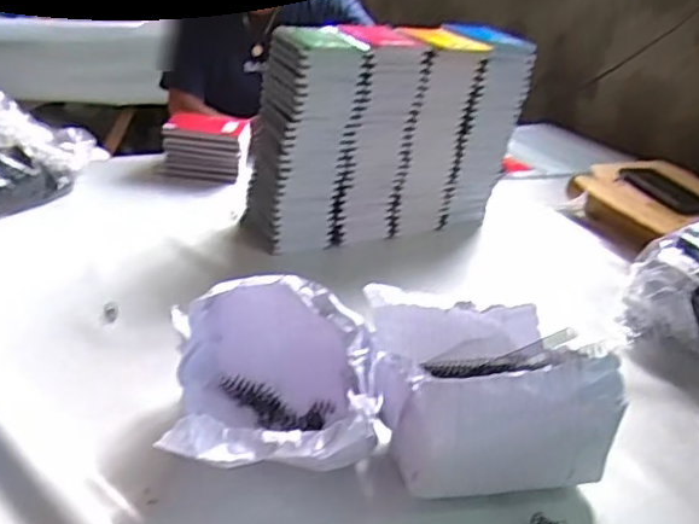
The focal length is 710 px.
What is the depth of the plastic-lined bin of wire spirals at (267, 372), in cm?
64.0
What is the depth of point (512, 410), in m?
0.600
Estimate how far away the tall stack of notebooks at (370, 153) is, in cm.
106.0
